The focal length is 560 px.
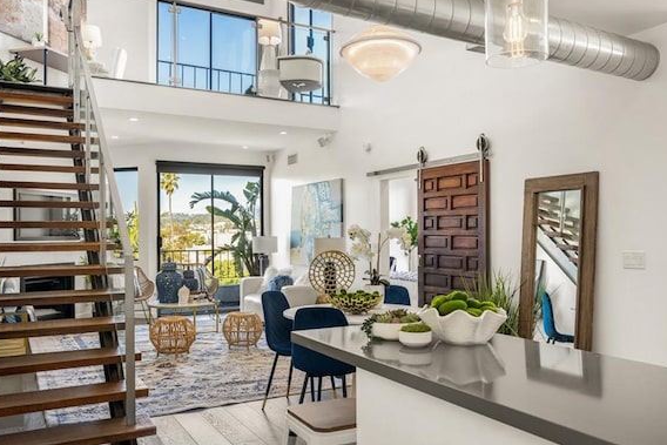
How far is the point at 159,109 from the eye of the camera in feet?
22.1

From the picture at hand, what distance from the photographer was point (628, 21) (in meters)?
3.94

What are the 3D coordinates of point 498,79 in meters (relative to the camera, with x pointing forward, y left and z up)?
(5.29, -1.56, 1.35)

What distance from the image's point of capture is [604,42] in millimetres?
3720

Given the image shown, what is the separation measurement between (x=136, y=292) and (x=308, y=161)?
5.88 meters

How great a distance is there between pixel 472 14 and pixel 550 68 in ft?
6.00

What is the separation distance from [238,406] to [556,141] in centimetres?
341

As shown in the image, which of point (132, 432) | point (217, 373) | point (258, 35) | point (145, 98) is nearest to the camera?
point (132, 432)

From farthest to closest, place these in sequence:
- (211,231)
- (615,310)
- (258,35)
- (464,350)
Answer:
(211,231) → (258,35) → (615,310) → (464,350)

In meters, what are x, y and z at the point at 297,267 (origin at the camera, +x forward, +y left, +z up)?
(9.53, 0.62, -0.77)

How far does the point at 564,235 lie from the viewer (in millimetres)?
4638

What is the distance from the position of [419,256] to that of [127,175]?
600cm

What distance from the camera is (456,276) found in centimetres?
579

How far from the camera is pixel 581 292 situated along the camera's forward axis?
14.6 feet

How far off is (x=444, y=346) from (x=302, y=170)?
25.2ft

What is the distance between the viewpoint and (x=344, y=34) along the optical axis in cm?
797

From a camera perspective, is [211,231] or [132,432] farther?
[211,231]

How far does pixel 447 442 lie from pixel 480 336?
1.58 feet

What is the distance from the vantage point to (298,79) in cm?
699

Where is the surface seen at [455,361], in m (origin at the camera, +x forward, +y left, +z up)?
(1.69, -0.37, -0.42)

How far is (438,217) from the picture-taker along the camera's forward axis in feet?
19.8

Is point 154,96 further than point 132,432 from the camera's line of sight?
Yes

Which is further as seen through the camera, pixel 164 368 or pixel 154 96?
pixel 154 96
